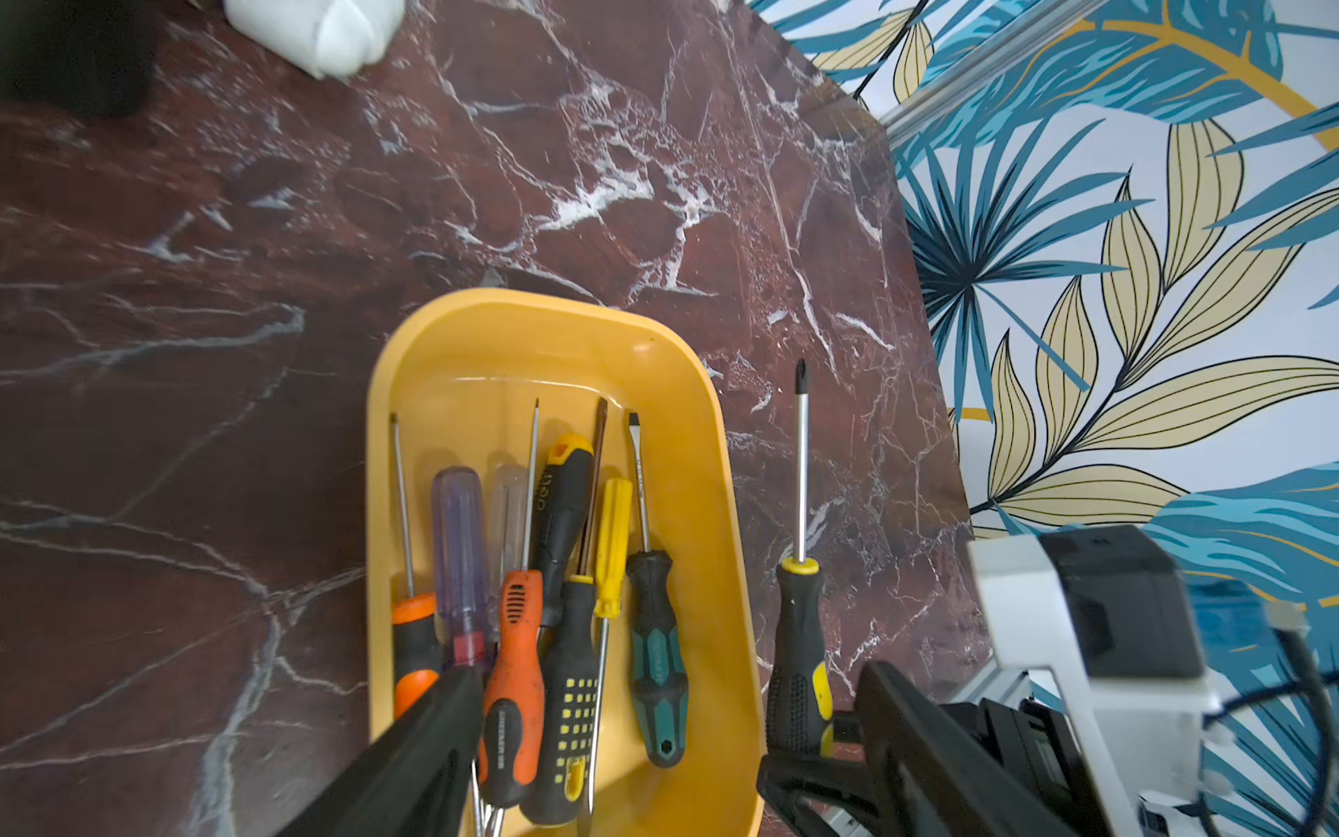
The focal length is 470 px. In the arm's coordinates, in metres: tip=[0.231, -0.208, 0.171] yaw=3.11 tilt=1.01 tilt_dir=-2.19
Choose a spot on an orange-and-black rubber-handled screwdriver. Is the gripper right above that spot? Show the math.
Orange-and-black rubber-handled screwdriver: at (415, 646)
Going straight down, the gripper lands at: (449, 629)
Gap right in the image ≈ -0.013 m
Gap up in the image ≈ -0.004 m
Image right, in the arm's axes = (cos(yaw), sin(yaw)) = (cos(3.11), sin(3.11)) = (-1.000, 0.032)
Image up, in the arm's axes = (-sin(yaw), cos(yaw)) = (-0.032, -1.000)
Move = gap right × image right + gap up × image up = -0.013 × (-1.000, 0.032) + (-0.004) × (-0.032, -1.000) = (0.013, 0.004) m
New position = tip + move = (0.231, -0.208) + (0.013, 0.004) = (0.244, -0.204) m
Distance to move = √(0.013² + 0.004²) = 0.014 m
Lined up (within 0.02 m)? 0.014 < 0.02, so yes
